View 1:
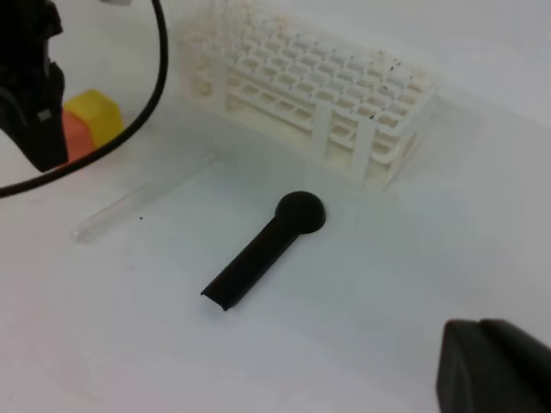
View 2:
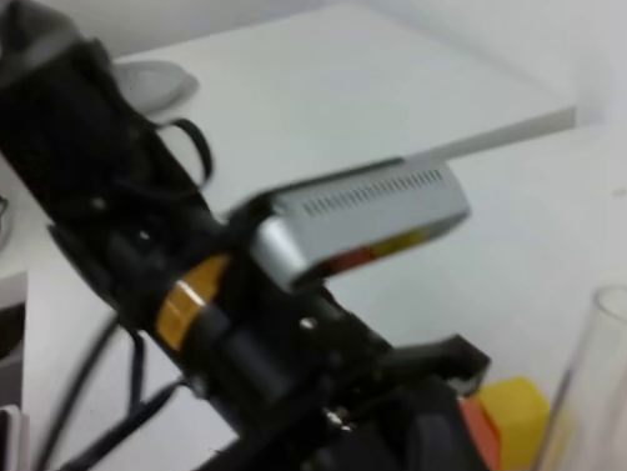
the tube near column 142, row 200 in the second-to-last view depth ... 44.8 cm
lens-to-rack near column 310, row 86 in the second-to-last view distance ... 45.7 cm
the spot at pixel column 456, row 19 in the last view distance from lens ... 114.6 cm
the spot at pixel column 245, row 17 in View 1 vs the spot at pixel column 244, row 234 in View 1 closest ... The spot at pixel column 244, row 234 in View 1
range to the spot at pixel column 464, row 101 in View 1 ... 56.3 cm
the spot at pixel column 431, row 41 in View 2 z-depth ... 117.7 cm
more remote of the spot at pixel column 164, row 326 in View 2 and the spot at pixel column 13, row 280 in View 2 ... The spot at pixel column 13, row 280 in View 2
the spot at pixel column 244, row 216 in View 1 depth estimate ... 44.0 cm
